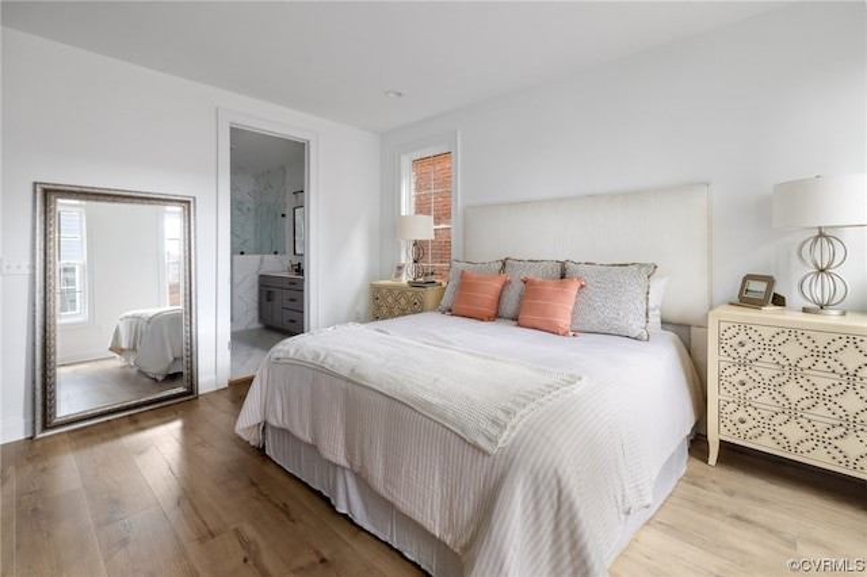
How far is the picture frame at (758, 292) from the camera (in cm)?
221.3
